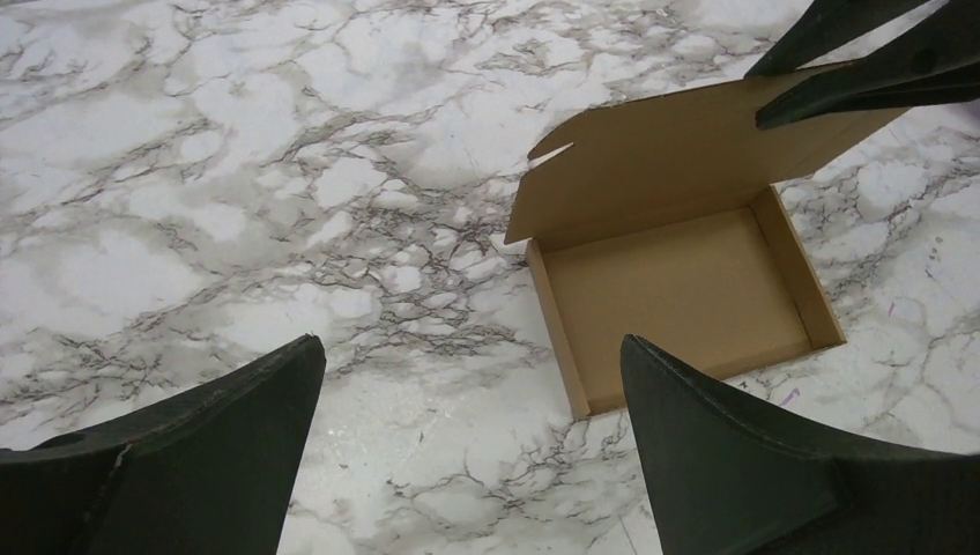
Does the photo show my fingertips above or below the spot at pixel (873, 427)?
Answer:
above
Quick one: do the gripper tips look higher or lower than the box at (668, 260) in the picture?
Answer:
lower
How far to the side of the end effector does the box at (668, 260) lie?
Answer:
right 147 millimetres
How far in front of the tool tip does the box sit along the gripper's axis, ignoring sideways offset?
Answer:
186 millimetres
